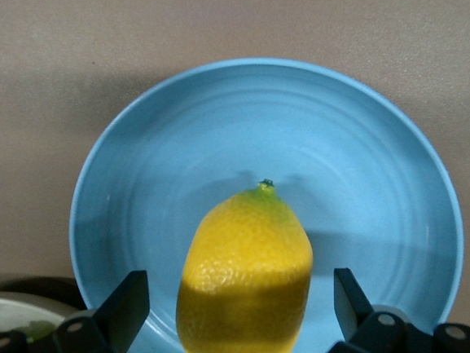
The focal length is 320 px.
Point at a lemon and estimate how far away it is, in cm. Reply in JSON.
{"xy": [244, 276], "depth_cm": 12.2}
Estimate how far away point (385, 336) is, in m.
0.096
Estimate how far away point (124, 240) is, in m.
0.178
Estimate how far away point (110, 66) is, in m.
0.169
